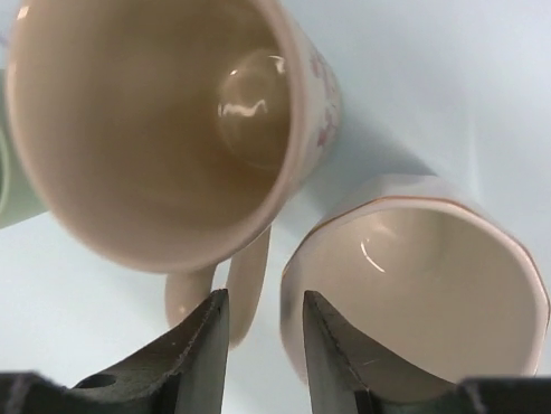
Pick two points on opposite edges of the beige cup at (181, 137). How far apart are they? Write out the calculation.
True span ≈ 9.1 cm
Edges: (9, 61), (295, 188)
Span in the image = sqrt((295 - 9)^2 + (188 - 61)^2) = 313 px
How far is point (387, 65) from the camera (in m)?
0.230
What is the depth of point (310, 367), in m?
0.131
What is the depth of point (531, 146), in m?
0.221
